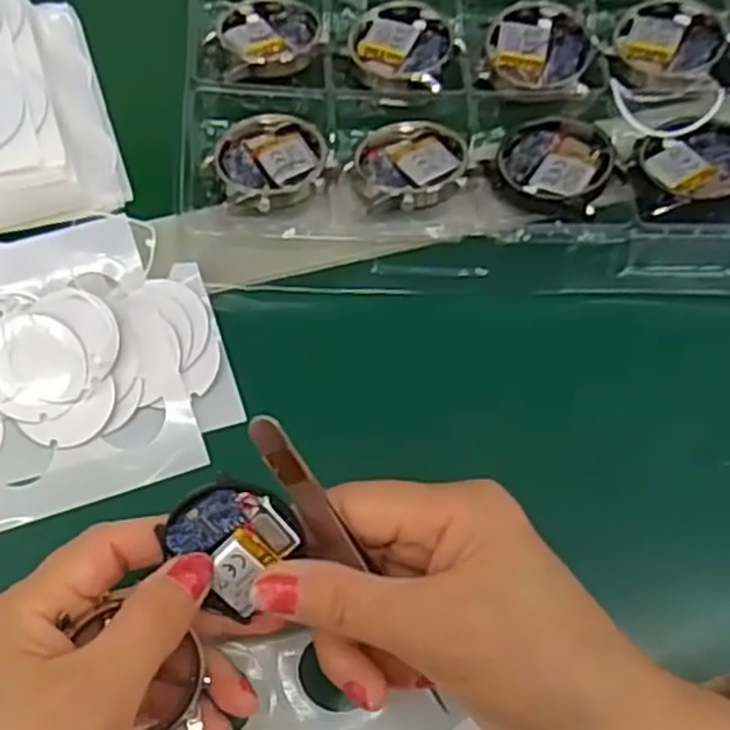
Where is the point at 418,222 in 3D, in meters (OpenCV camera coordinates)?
(0.018, -0.055, 0.366)

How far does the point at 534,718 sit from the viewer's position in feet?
0.698

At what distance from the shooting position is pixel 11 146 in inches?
12.37

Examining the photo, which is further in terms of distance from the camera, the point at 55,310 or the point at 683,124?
the point at 683,124

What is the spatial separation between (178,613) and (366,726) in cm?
9.3

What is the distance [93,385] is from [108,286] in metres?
0.045

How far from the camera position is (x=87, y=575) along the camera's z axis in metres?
0.220

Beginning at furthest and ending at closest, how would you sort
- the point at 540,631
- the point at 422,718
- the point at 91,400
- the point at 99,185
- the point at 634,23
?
the point at 634,23 > the point at 99,185 > the point at 91,400 > the point at 422,718 > the point at 540,631

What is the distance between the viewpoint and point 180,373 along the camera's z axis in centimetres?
31.3

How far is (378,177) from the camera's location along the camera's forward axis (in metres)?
0.363

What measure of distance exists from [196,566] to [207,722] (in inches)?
2.01

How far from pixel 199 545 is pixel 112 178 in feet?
0.654

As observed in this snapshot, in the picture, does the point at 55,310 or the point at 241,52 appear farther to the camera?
the point at 241,52

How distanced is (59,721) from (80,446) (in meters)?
0.135

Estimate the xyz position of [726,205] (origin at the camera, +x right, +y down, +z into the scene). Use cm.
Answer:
(14.2, -5.8, 38.4)

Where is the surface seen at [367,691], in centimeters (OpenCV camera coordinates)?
(0.1, 9.7, 22.6)

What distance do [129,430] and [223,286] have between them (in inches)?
2.90

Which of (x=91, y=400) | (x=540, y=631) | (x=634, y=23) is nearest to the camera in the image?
(x=540, y=631)

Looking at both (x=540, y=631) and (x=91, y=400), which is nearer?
(x=540, y=631)

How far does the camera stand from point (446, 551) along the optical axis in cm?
22.9

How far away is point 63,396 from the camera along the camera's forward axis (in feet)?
0.984

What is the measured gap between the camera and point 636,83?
417 mm

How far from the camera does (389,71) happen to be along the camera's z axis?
0.397 m
